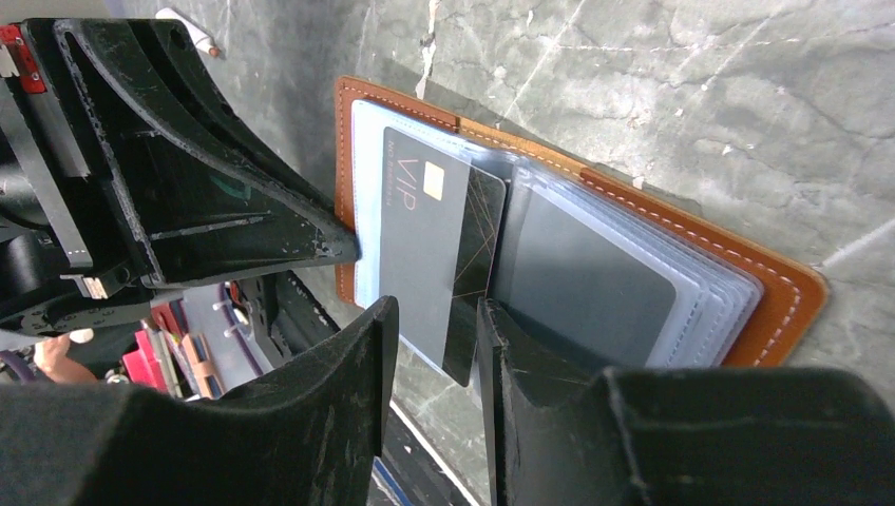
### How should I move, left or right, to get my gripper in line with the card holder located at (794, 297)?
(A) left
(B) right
B

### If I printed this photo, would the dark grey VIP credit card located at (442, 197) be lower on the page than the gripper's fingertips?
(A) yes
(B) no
B

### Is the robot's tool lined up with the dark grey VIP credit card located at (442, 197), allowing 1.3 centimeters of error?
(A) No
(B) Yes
A

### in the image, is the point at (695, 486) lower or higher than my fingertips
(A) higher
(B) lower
B

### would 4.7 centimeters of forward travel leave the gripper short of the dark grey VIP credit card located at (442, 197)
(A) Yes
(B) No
B

